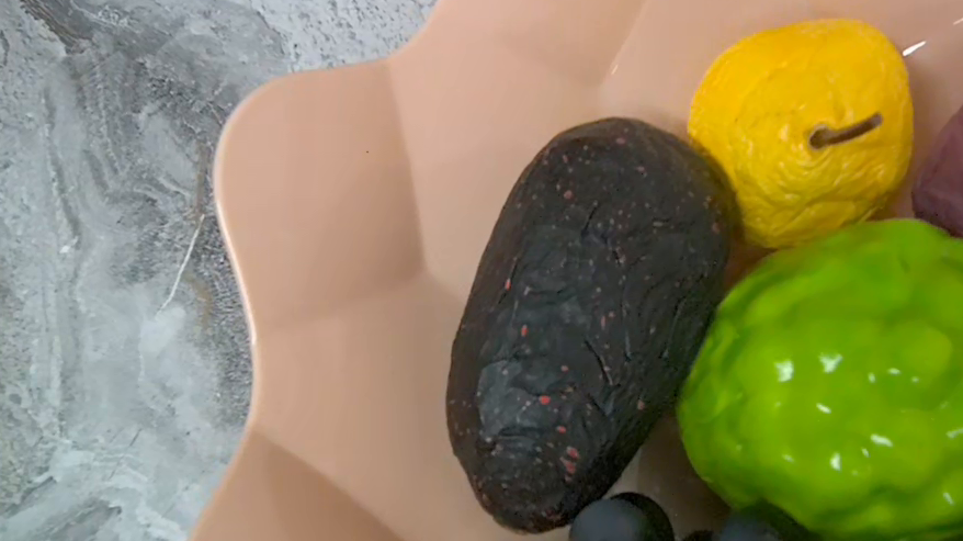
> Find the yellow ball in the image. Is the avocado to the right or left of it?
Left.
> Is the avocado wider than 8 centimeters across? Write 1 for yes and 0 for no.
0
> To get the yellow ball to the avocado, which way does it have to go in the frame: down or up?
Down.
